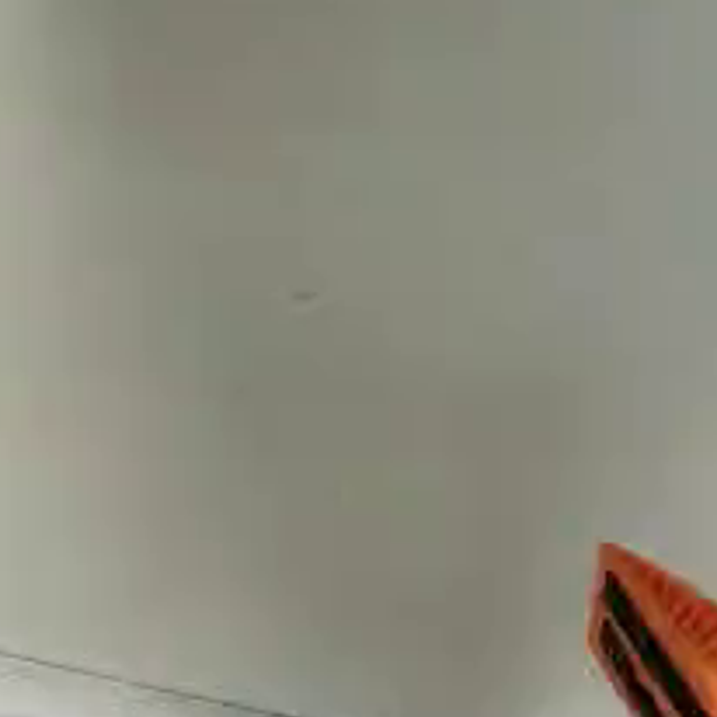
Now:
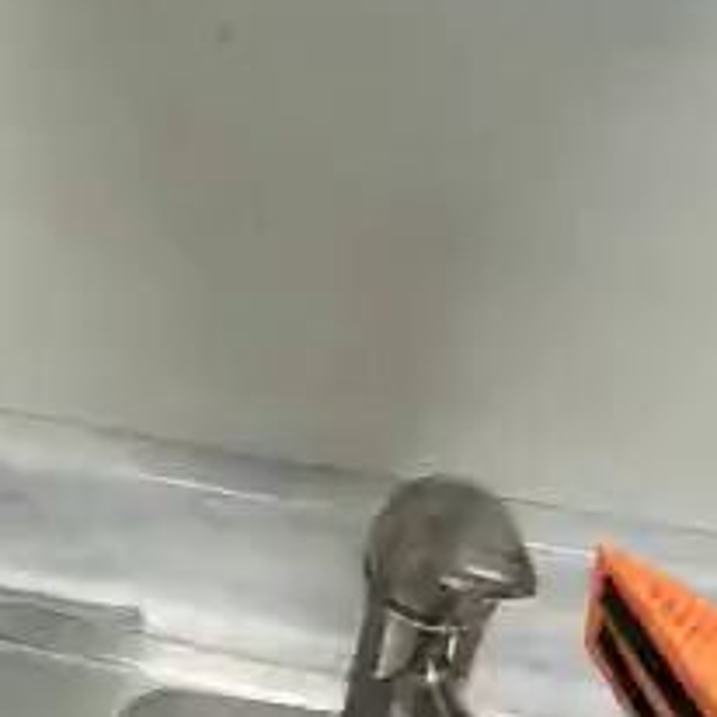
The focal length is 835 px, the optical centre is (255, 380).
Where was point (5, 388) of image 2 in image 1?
[35, 634]
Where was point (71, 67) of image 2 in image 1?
[140, 309]
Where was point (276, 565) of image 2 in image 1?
out of view
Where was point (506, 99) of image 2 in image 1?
[641, 360]
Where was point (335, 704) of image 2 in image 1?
out of view
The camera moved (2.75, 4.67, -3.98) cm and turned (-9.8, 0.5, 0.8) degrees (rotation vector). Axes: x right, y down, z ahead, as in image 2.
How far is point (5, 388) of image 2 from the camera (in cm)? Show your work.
Same point in image 1: (35, 634)
Lens distortion: small
Corrected for the turn = (35, 634) rotated by (9.8, -0.5, -0.8) degrees = (38, 488)
Shift in y = 488 - 388 = 100 px
Pixels from centre = 488 - 380 = 108 px
Depth = (focal length × move down - pixels from centre × move ahead) / shift = (835 × 4.67 - 108 × (-3.98)) / 100 = (3899.45 - (-429.84)) / 100 = 4329.29 / 100 = 43.3 cm
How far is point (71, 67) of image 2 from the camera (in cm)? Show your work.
Same point in image 1: (140, 309)
Lens distortion: small
Corrected for the turn = (140, 309) rotated by (9.8, -0.5, -0.8) degrees = (127, 163)
Shift in y = 163 - 67 = 96 px
Pixels from centre = 163 - 380 = -217 px
Depth = (focal length × move down - pixels from centre × move ahead) / shift = (835 × 4.67 - (-217) × (-3.98)) / 96 = (3899.45 - 863.66) / 96 = 3035.79 / 96 = 31.6 cm
